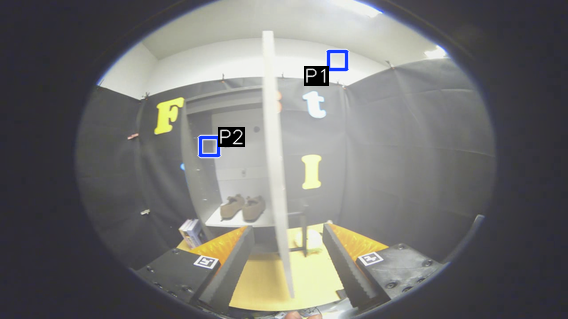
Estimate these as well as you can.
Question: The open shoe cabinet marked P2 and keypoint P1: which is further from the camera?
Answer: Keypoint P1.

